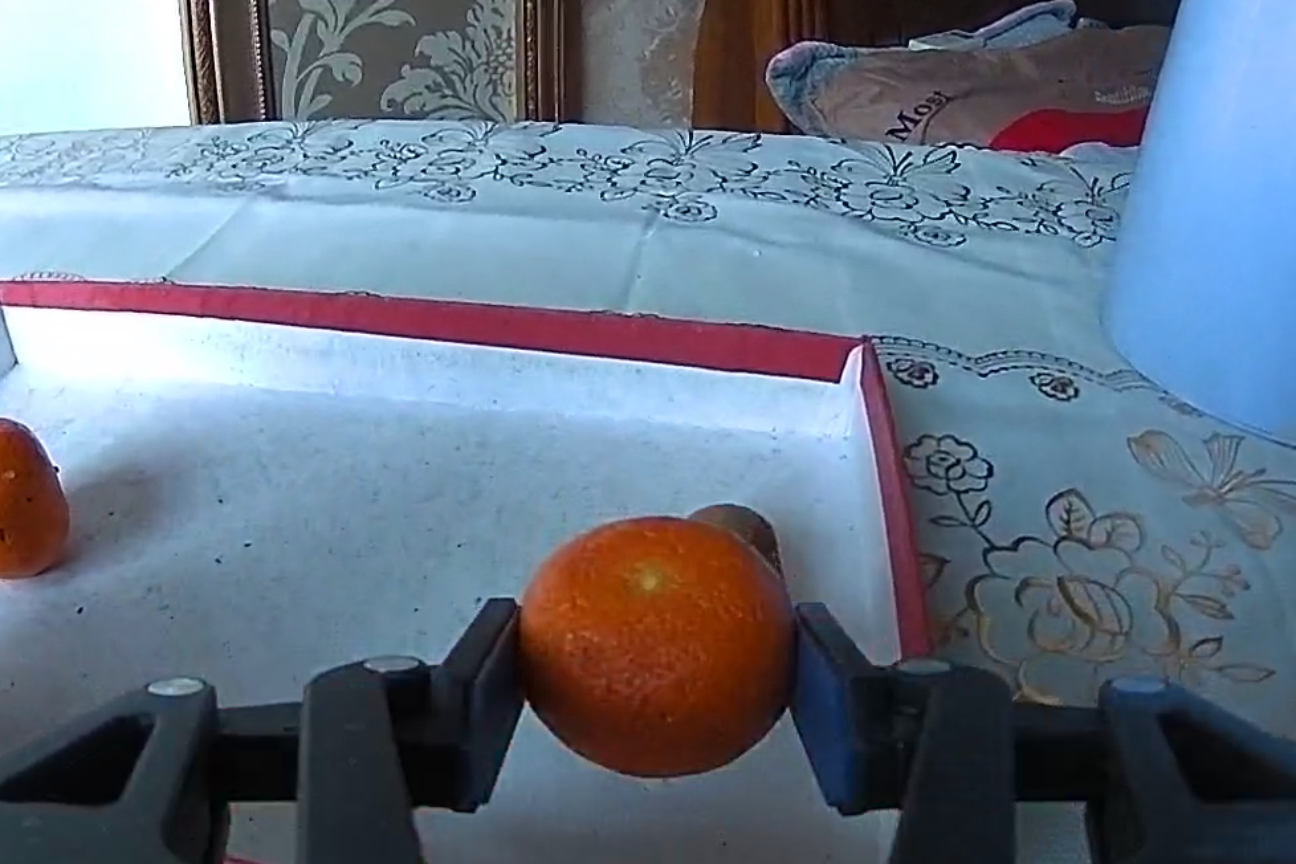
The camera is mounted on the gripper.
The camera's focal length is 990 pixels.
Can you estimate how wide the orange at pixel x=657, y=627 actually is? 3.6 cm
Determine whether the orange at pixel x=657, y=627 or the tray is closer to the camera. the orange
